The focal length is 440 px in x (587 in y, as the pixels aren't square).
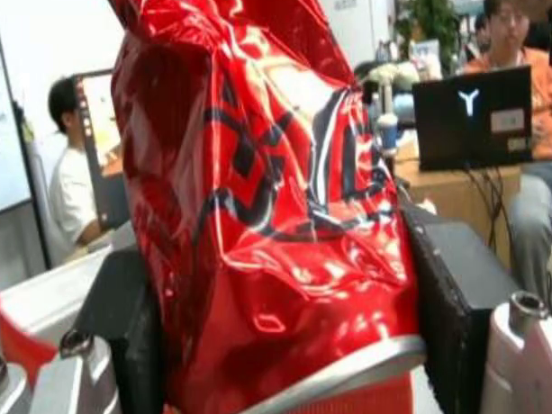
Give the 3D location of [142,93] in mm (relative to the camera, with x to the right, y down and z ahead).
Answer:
(-32, -20, 103)

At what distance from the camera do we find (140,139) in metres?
0.103

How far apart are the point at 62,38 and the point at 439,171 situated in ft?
8.947

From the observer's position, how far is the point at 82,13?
3.243m

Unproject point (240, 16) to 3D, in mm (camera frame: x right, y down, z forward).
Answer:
(-8, -33, 102)

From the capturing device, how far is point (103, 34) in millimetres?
3426

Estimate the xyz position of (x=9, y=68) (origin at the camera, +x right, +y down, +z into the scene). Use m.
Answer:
(-1.714, -0.667, 2.702)

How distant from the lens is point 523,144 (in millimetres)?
1446

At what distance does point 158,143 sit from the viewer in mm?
102

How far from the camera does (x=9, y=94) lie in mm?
2668

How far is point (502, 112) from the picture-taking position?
144.1 cm

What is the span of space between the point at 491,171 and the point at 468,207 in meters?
0.110

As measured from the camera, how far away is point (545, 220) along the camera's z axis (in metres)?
1.759

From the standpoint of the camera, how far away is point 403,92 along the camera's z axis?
2448mm
